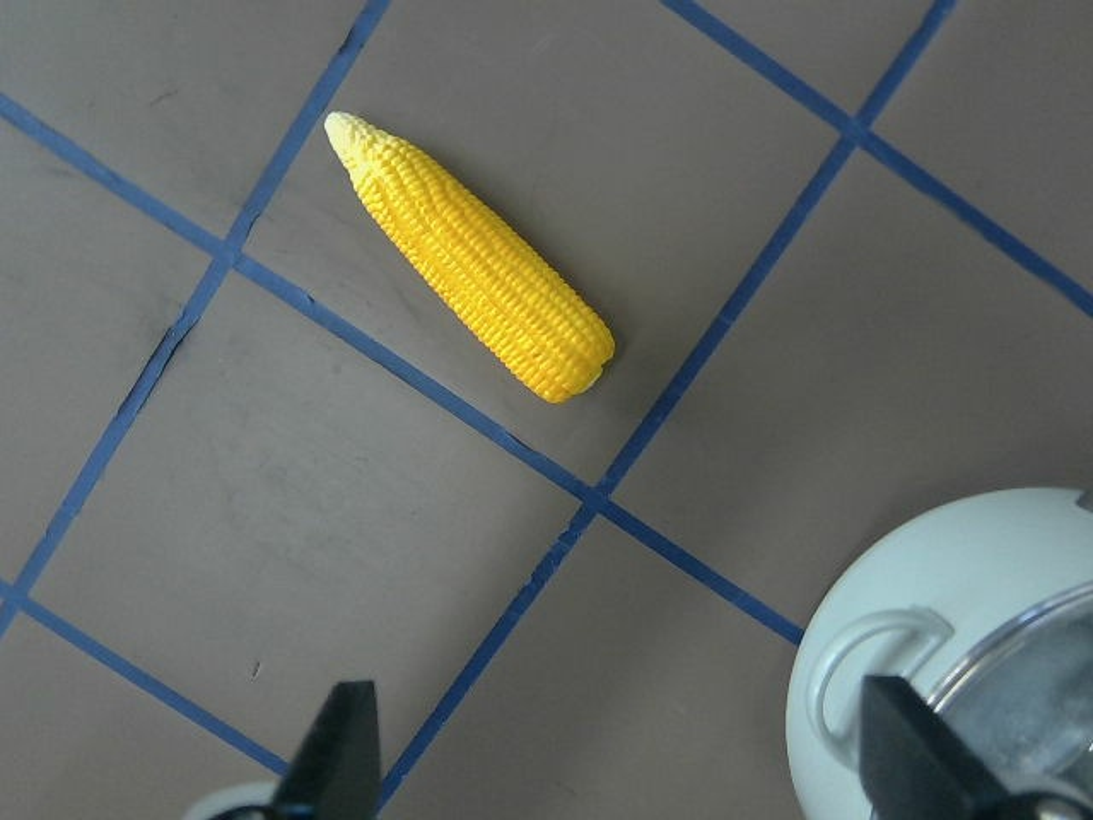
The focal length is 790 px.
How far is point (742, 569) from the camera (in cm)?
44.1
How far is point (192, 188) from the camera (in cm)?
41.8
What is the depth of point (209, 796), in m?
0.466
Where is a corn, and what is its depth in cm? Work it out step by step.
Location: (499, 286)
Opposite edges: (328, 117), (593, 381)
Size in the image = √((593 - 328)² + (381 - 117)²) = 374 px
Physical size ≈ 18.3 cm
Depth = focal length · physical size / size in the image = 790 · 18.3 / 374 = 38.7 cm
